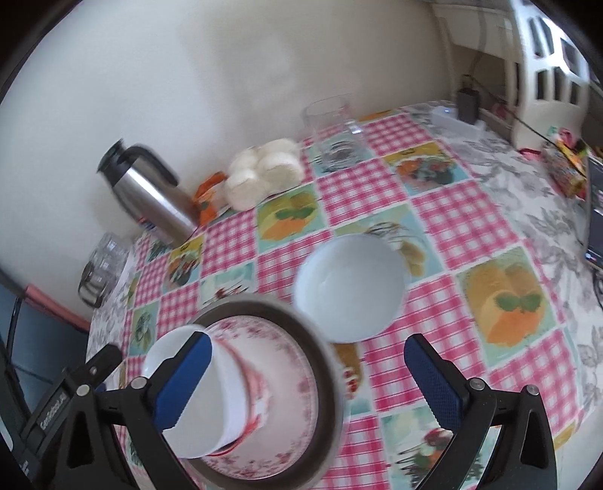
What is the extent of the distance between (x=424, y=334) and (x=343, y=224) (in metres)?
0.185

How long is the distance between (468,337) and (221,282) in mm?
358

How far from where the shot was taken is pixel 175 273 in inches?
16.96

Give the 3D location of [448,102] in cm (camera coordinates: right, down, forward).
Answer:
(35.7, -40.7, 38.7)

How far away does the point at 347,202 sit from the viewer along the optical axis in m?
0.338

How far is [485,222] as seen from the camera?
238 millimetres

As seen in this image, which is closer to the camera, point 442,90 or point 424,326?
point 424,326

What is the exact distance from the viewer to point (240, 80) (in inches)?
14.87

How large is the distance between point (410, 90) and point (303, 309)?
0.599m

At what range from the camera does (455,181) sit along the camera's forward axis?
0.928ft

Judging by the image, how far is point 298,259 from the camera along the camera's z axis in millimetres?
326

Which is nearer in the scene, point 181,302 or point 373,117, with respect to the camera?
point 181,302

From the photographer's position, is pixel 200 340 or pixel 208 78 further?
pixel 208 78

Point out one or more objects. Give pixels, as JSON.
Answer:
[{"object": "clear glass mug", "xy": [334, 130]}]

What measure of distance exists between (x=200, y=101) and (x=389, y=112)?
0.441m

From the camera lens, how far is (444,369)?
71mm

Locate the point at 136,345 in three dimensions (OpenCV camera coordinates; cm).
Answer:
(-36.8, 17.3, 38.4)

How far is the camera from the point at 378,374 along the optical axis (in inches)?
8.46
